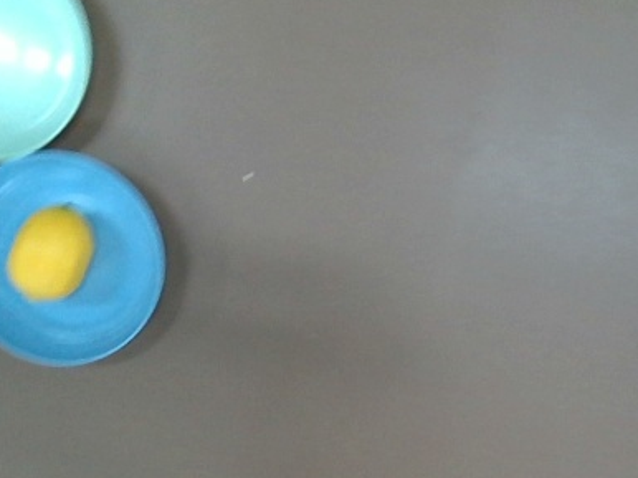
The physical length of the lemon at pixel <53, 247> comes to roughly 9 cm.
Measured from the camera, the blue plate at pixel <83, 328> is 62 cm away.
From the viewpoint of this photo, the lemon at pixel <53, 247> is 56 cm away.
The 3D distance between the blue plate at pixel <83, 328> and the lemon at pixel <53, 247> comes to 9 cm.
